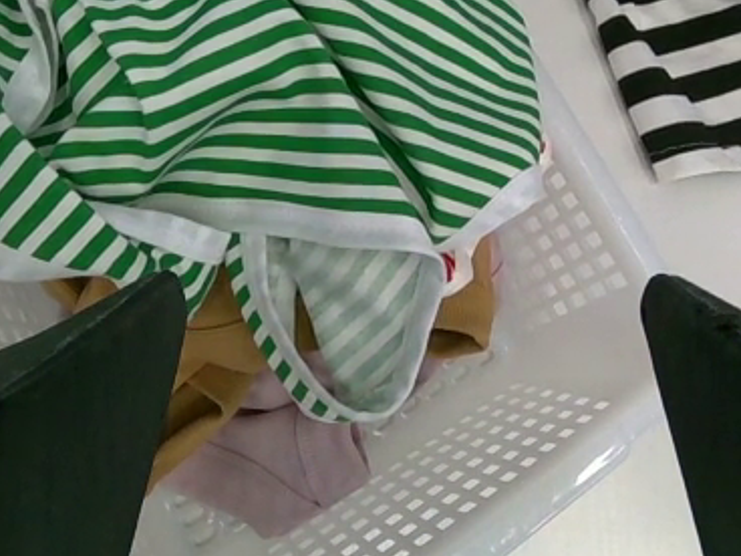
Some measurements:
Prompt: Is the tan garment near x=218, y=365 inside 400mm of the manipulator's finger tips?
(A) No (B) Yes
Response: (B)

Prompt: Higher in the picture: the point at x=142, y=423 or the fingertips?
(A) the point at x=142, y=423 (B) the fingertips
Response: (B)

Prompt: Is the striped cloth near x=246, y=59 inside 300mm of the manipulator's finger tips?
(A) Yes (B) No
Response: (A)

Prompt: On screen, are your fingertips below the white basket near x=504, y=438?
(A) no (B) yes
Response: (A)

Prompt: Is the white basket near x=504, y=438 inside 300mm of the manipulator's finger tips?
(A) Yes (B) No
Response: (A)

